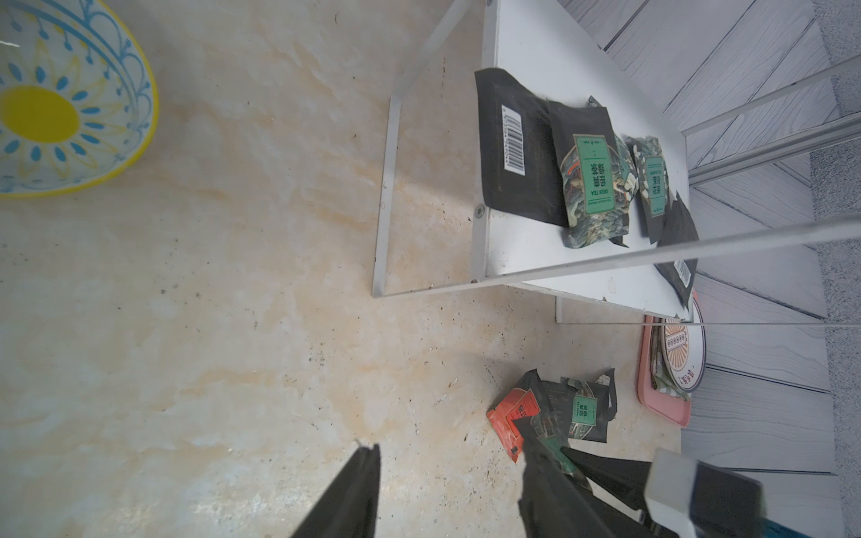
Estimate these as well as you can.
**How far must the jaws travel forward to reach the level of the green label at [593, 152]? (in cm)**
15.8 cm.

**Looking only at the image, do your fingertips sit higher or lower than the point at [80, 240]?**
Lower.

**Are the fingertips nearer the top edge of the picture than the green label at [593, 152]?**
No.

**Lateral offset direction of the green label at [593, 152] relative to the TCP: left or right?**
Right.

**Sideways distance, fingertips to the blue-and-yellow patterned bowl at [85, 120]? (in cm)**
22.0 cm to the left.

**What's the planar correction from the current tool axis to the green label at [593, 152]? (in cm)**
10.3 cm to the right, 7.1 cm up.

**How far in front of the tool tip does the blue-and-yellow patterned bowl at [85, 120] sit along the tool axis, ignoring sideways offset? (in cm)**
14.8 cm.

